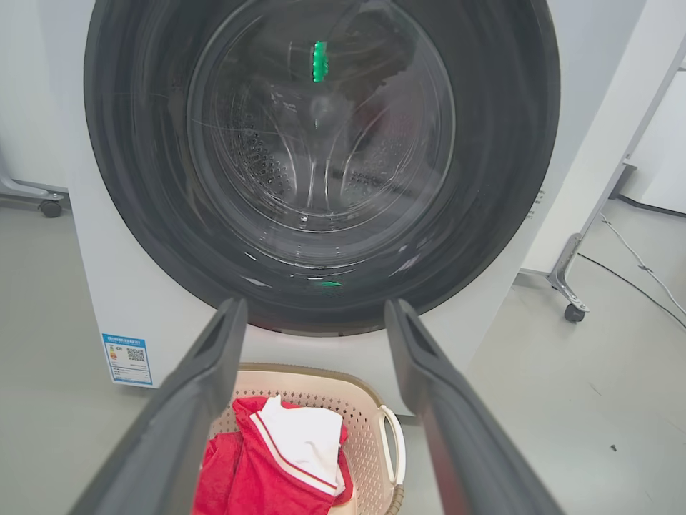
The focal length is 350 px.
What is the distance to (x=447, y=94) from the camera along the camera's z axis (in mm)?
338

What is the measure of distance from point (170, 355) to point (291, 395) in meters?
0.192

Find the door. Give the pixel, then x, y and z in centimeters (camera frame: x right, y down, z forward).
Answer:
(321, 301), at (-2.5, 5.3, 41.8)

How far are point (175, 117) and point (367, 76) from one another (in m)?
0.198

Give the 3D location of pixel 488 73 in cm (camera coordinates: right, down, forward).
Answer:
(12.7, -16.1, 31.5)

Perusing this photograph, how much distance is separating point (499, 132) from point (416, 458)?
51.4cm

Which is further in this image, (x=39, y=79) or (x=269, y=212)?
(x=39, y=79)

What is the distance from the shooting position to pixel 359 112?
38.1cm

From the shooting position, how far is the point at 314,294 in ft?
1.367

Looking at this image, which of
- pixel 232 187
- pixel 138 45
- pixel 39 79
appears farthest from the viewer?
pixel 39 79

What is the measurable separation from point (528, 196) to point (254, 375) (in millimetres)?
405

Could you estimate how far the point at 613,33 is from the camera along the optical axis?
1.067ft

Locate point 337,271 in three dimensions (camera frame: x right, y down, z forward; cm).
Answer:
(-0.6, 1.7, 41.3)

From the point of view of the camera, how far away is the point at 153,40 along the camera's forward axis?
296mm

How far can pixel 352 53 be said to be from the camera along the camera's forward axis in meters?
0.345

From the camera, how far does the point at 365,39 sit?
335mm

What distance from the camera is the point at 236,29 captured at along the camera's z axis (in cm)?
32.4

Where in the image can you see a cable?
(662, 307)

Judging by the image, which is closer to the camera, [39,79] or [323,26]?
[323,26]
